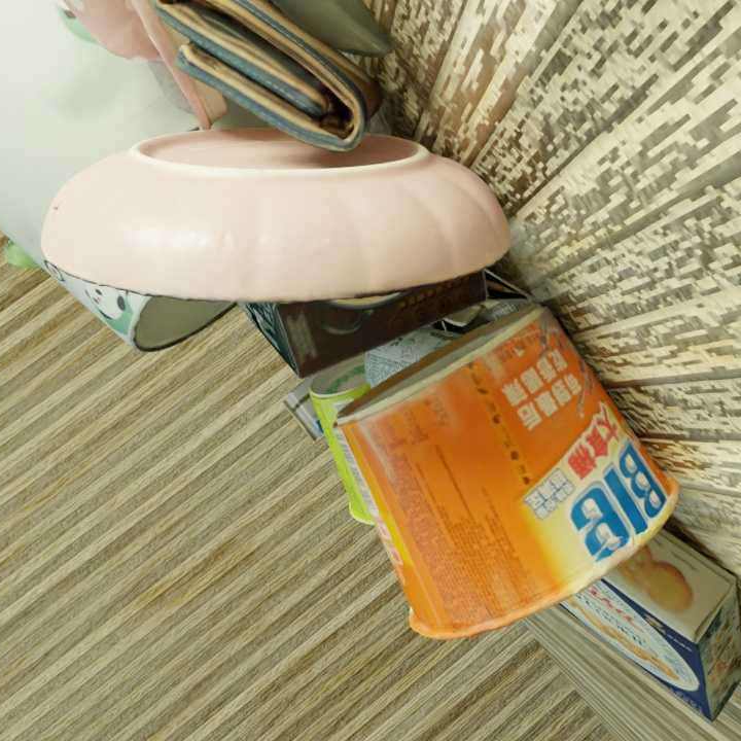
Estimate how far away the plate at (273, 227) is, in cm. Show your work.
Opposite edges: (45, 218), (506, 218)
Real size ≈ 19.3 cm
Apparent size = 506 - 45 = 461 px
Focal length ≈ 940 px
Distance = focal length * real size / apparent size = 940 * 19.3 / 461 = 39.4 cm
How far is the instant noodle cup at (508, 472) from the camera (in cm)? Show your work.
Opposite edges: (409, 621), (678, 487)
Real size ≈ 14.8 cm
Apparent size = sqrt((678 - 409)^2 + (621 - 487)^2) = 301 px
Distance = focal length * real size / apparent size = 940 * 14.8 / 301 = 46.2 cm
